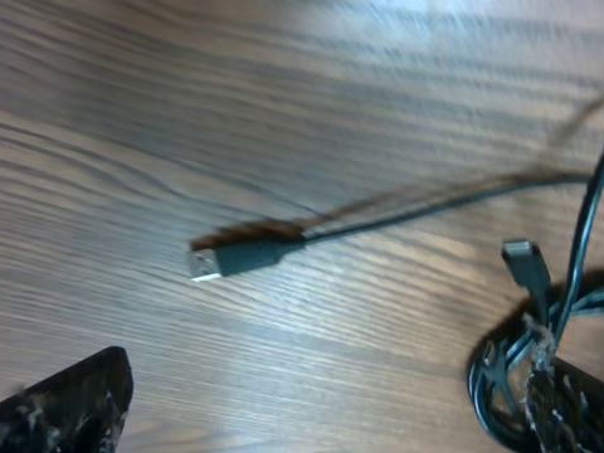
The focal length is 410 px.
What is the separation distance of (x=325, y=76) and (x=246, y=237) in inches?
2.86

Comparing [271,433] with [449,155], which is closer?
[449,155]

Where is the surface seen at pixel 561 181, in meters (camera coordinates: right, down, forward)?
(0.108, -0.019, 0.161)

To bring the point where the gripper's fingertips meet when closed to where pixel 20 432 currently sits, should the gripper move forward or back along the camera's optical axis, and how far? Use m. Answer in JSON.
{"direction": "back", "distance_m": 0.028}

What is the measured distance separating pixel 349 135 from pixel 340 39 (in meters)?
0.033

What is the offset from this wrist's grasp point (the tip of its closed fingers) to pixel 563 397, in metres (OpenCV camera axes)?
(0.046, 0.001, -0.017)

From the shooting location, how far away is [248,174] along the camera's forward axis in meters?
0.159

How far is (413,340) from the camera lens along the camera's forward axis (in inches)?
8.18

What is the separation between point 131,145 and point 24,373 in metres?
0.144

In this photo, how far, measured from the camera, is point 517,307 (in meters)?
0.197

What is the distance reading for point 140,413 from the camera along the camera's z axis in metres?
0.235

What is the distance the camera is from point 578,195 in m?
0.164

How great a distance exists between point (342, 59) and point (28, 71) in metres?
0.104

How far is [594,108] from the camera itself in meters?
0.145

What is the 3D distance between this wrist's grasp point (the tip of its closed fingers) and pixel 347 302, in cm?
10.0

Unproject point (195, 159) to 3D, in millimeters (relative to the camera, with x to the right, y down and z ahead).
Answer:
(-39, -25, 156)

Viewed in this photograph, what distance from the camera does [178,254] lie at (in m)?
0.179

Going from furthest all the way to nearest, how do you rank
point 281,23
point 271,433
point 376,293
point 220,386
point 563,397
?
point 271,433
point 220,386
point 376,293
point 281,23
point 563,397

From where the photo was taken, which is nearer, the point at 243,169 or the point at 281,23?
the point at 281,23

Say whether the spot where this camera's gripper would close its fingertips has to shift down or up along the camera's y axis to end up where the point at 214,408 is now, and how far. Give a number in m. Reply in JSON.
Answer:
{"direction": "down", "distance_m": 0.069}

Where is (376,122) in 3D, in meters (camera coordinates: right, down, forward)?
(0.028, -0.038, 0.149)

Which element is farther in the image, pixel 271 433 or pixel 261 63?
pixel 271 433

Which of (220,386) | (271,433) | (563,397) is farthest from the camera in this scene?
(271,433)

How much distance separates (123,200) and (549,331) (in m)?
0.203

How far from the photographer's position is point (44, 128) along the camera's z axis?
5.93 inches

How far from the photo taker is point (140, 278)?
185 millimetres

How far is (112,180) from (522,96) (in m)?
0.156
